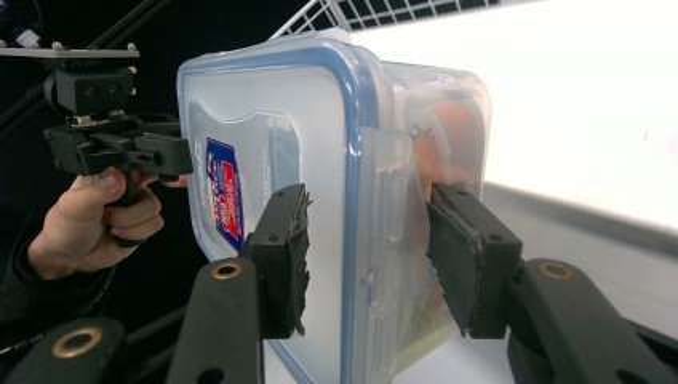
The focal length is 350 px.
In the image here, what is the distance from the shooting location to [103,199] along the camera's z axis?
0.856 ft

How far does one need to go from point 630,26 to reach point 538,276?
420 millimetres

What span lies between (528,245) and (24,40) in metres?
1.174

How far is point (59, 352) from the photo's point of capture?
5.0 cm

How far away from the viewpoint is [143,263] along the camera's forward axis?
1.209 metres

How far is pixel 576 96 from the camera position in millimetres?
371

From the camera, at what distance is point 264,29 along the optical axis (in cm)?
121.2

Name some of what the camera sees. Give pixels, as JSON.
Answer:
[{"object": "container", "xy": [272, 112]}]

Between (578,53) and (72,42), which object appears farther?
(72,42)

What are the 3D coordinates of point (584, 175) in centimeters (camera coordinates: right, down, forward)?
(23.8, -1.6, 33.4)

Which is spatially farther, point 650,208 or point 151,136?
point 650,208

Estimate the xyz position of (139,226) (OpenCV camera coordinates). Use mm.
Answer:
(-176, 31, 307)

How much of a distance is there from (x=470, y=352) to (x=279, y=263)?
293 millimetres

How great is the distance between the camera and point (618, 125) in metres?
0.338

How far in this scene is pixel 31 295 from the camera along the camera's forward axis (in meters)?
0.308

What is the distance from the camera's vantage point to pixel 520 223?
0.337 m

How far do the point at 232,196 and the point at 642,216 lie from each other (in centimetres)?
32.1

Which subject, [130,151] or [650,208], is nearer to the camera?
[130,151]
